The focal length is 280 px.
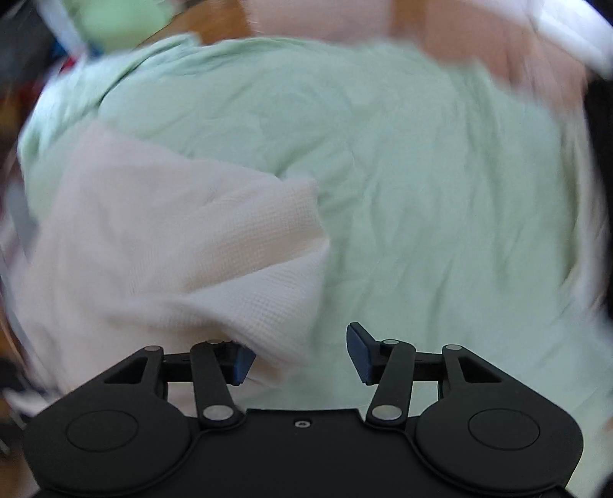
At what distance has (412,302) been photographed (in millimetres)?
202

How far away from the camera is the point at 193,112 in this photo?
33.3 centimetres

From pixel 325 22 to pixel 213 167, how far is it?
538 millimetres

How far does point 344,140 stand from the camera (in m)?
0.273

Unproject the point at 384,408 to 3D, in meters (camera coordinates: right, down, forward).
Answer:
(0.019, 0.033, 0.057)

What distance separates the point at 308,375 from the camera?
0.634 feet

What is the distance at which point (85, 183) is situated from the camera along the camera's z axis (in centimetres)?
27.1

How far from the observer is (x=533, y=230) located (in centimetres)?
20.0

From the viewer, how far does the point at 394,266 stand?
21.4 centimetres

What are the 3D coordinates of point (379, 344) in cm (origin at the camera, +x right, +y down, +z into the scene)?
(2.9, 3.1, 10.2)

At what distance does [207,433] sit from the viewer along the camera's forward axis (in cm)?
4.9

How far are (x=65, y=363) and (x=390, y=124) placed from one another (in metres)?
0.413

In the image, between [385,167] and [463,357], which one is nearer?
[463,357]

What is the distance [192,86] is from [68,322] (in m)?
0.378

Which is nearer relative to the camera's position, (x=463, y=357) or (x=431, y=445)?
(x=431, y=445)

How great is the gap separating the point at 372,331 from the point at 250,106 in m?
0.298

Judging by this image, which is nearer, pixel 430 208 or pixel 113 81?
pixel 430 208

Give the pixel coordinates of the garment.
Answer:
(268, 299)
